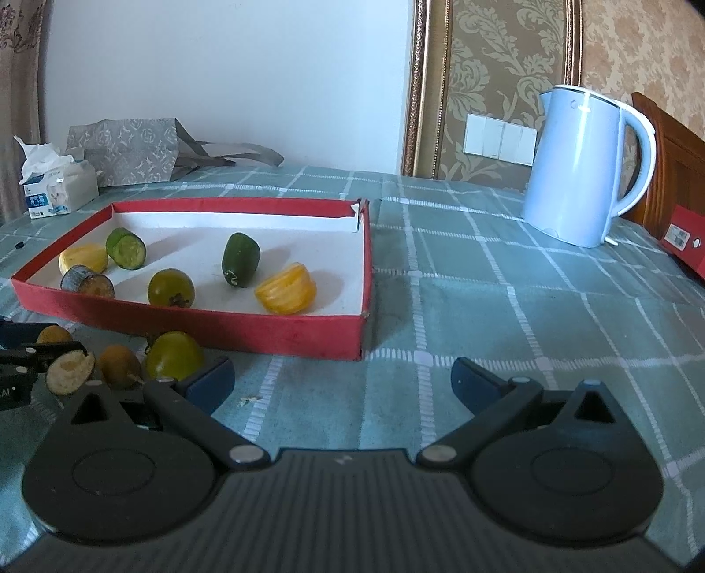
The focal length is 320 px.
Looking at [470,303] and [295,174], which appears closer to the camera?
[470,303]

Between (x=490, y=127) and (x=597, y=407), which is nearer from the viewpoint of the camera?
(x=597, y=407)

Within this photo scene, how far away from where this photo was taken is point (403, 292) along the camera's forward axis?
26.3cm

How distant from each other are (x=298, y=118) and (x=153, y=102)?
1.408ft

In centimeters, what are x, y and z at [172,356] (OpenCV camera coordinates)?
(-8.7, 3.9, 15.0)

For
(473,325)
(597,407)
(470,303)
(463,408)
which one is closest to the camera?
(597,407)

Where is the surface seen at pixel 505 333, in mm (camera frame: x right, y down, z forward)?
(122, 41, 223)

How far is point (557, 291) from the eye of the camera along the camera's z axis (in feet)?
0.916

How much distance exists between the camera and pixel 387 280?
0.278 metres

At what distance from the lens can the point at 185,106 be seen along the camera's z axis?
712mm

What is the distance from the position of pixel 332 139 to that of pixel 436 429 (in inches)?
28.47

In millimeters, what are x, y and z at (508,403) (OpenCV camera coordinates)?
(43, 32, 72)

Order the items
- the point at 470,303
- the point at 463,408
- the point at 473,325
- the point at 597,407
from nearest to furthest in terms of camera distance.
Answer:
the point at 597,407, the point at 463,408, the point at 473,325, the point at 470,303

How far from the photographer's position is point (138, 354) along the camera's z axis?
183 mm

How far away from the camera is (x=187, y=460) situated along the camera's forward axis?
0.050 m

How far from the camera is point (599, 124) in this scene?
1.035ft

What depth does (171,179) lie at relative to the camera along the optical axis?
19.69 inches

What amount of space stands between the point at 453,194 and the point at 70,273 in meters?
0.540

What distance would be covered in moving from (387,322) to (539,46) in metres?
0.734

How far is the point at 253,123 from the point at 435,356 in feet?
2.439

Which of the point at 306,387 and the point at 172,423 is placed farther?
the point at 306,387

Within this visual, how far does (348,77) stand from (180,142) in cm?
41.2

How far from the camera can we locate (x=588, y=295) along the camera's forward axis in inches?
10.85
